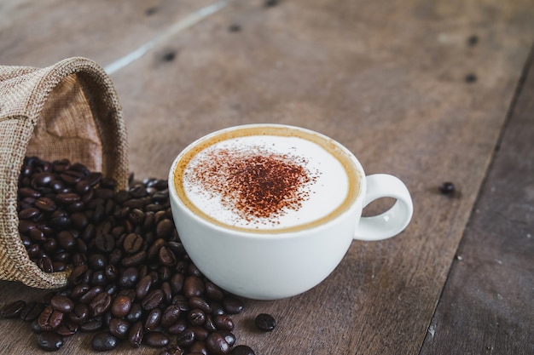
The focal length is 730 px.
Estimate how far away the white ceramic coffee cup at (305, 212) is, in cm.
34.0
